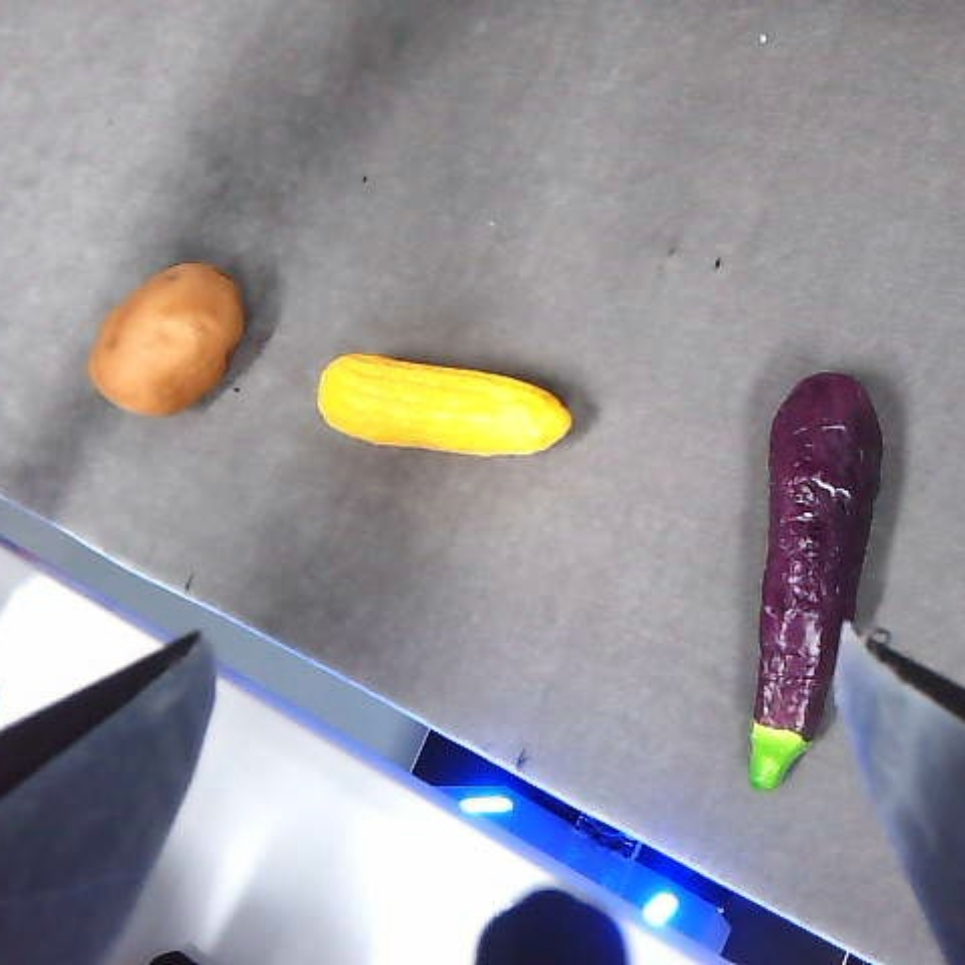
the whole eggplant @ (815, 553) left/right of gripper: Right
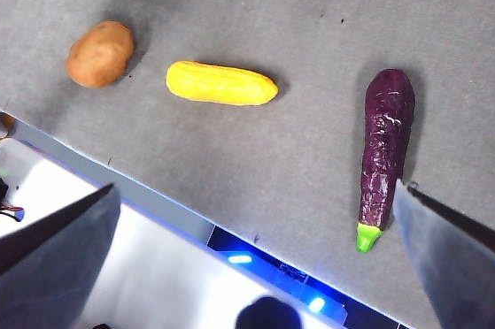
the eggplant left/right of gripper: Right
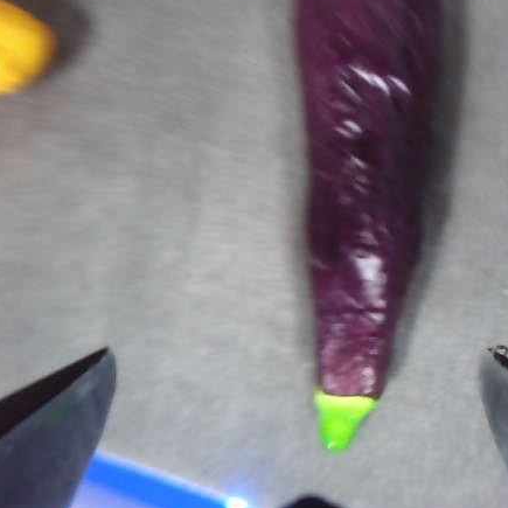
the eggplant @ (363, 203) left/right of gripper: Right
